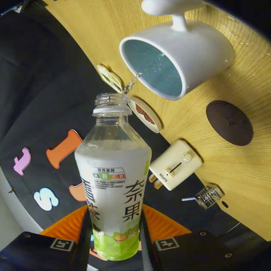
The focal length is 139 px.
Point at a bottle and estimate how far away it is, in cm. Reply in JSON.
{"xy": [114, 189], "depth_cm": 8.9}
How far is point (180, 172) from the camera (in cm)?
35.5
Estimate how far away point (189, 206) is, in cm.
62.1
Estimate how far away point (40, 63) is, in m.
0.73
